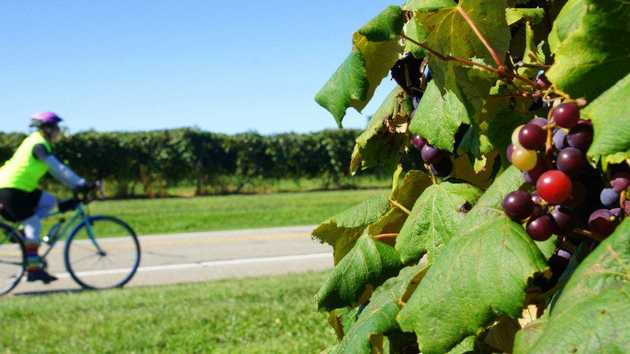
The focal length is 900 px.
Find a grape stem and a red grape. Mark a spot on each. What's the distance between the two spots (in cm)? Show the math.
Grape stem: pixel (473, 63), depth ≈ 46.8 cm
Red grape: pixel (553, 186), depth ≈ 44.3 cm
Offset in the image plane ≈ 7.2 cm
Depth offset = 46.8 - 44.3 = 2.5 cm
Straight-line distance = √(offset in the image plane² + depth offset²) = √(7.2² + 2.5²) = 7.6 cm
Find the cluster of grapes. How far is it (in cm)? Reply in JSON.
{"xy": [561, 178], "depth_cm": 44.3}
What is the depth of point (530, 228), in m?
0.451
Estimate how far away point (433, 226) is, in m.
0.494
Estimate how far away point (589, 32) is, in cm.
44.2
